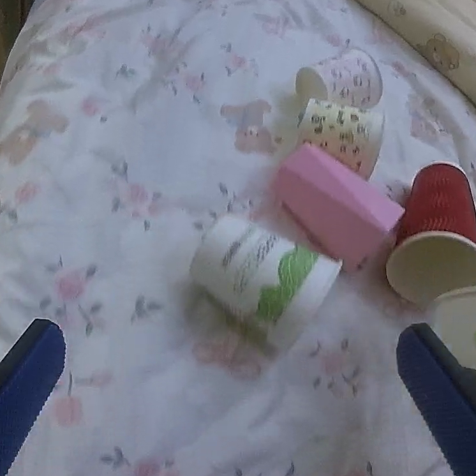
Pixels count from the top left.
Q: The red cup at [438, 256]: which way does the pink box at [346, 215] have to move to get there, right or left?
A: right
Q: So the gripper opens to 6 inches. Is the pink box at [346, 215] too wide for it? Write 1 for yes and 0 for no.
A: 0
